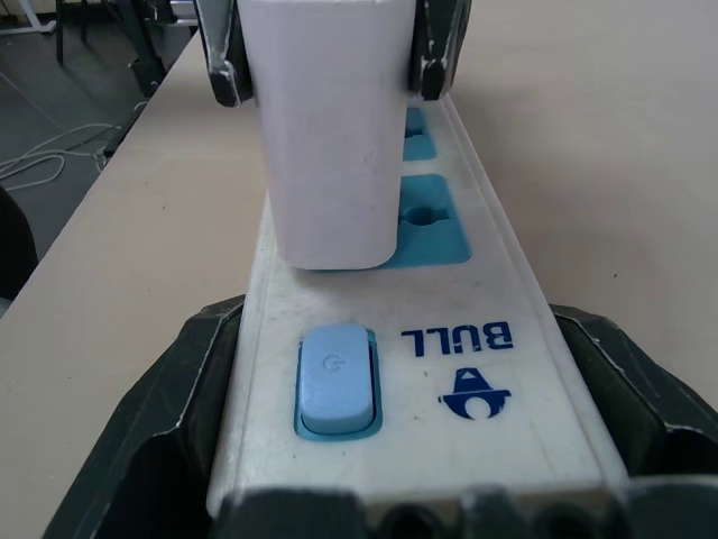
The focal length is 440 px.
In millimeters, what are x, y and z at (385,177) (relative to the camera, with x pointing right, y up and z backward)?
(5, 15, -75)

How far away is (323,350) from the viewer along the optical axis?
71mm

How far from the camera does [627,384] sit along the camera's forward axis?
0.06 meters

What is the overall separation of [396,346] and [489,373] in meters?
0.01

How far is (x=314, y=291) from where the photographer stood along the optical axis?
0.277 feet

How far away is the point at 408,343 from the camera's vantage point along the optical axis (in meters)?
0.07

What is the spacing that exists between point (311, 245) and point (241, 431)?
3.4 cm

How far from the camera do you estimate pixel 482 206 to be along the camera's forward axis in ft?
0.33

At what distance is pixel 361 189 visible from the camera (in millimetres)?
75

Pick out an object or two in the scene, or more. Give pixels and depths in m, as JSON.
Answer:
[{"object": "charger", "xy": [327, 134], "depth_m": 0.070}, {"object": "blue switch", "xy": [333, 380], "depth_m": 0.068}, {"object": "blue socket", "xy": [432, 230], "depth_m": 0.094}, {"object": "power strip", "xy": [494, 370], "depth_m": 0.069}]

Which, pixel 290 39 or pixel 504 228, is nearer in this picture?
pixel 290 39

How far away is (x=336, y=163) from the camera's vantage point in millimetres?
72

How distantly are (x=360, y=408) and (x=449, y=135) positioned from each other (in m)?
0.09

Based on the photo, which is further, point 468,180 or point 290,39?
point 468,180

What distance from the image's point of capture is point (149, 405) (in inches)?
2.42

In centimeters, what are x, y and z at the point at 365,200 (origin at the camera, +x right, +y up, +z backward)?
(0.2, 1.2, -7.7)
